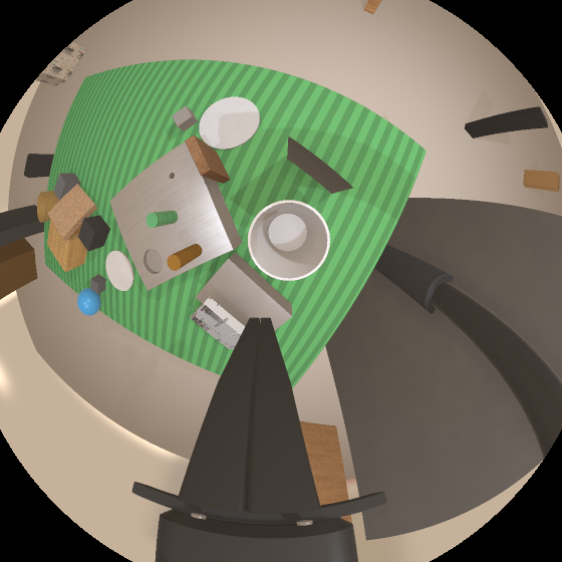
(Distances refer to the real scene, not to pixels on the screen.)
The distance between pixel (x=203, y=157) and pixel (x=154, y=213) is 84 millimetres.
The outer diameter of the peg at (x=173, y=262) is 18 millimetres.
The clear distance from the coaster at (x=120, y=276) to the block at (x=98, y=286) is 17 millimetres.
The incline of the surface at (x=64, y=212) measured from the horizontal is 46 degrees.
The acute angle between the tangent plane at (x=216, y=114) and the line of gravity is 90 degrees.
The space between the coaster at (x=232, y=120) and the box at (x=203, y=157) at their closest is 5 millimetres.
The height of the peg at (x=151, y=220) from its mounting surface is 48 millimetres.
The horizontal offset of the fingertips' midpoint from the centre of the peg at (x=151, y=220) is 155 millimetres.
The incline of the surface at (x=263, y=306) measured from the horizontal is 0 degrees.
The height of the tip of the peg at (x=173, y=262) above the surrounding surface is 61 millimetres.
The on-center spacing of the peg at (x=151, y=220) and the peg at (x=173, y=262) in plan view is 59 millimetres.
